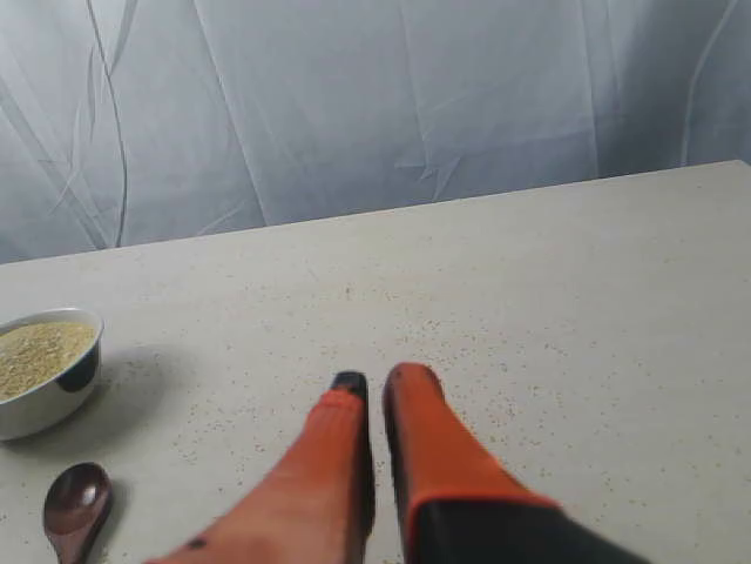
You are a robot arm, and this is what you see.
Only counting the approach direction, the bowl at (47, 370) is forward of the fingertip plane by 11.9 inches.
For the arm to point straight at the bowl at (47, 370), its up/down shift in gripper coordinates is 6.7 inches down.
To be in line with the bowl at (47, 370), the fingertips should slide 10.0 inches left.
